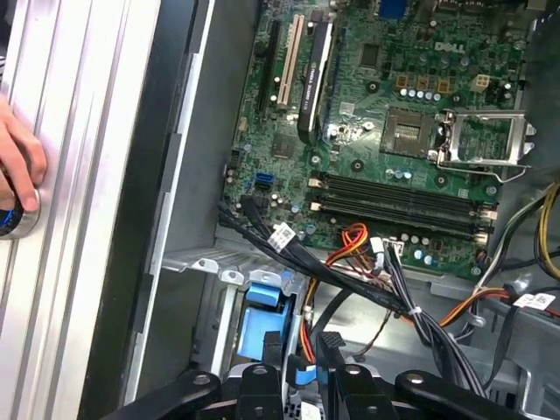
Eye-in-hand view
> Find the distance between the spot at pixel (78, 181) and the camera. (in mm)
Roughly 379 mm.
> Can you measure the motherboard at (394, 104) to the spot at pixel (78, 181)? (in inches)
Roughly 13.3 in.
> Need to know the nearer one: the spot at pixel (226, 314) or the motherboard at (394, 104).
The spot at pixel (226, 314).
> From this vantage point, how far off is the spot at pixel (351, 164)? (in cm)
Roughly 32.0 cm.
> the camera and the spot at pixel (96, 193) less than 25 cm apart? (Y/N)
N.
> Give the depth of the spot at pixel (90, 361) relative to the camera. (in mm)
Roughly 180 mm.
